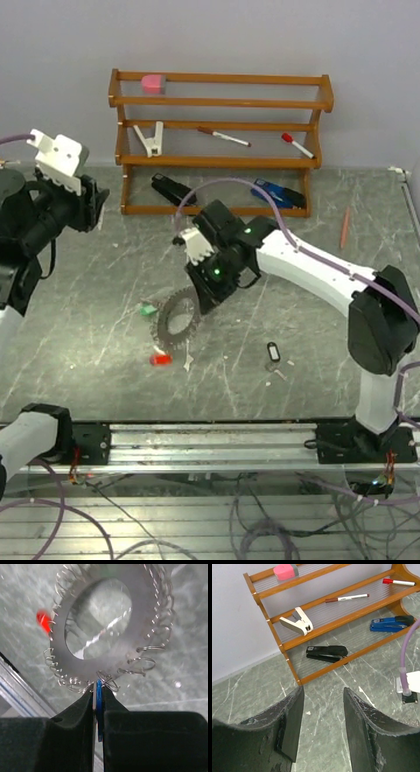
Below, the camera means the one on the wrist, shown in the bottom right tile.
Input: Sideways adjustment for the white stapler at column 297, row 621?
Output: Left: 8.2 centimetres.
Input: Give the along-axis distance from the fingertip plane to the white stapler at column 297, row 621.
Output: About 32.4 centimetres.
